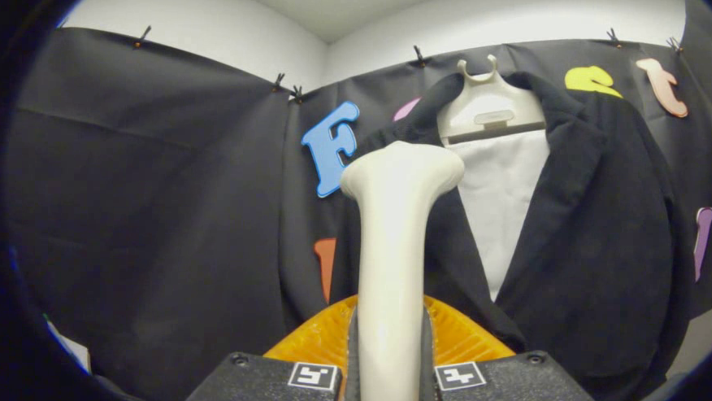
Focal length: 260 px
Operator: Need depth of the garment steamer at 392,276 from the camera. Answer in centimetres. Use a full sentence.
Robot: The garment steamer at 392,276 is at a depth of 11.5 cm.
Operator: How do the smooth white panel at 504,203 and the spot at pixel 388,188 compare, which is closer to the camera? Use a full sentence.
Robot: Depth-wise, of the smooth white panel at 504,203 and the spot at pixel 388,188, the nearer is the spot at pixel 388,188.
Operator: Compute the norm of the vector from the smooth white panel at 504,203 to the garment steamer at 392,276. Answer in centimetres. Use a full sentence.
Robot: In the real scene, the smooth white panel at 504,203 and the garment steamer at 392,276 are separated by 16.5 cm, point to point.
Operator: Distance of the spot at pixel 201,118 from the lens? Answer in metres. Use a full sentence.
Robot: Seen from the camera, the spot at pixel 201,118 lies at a depth of 0.687 m.
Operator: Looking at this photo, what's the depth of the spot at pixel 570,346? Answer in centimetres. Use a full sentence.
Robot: The spot at pixel 570,346 has a depth from the camera of 13.3 cm.
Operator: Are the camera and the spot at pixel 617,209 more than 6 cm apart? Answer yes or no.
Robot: yes
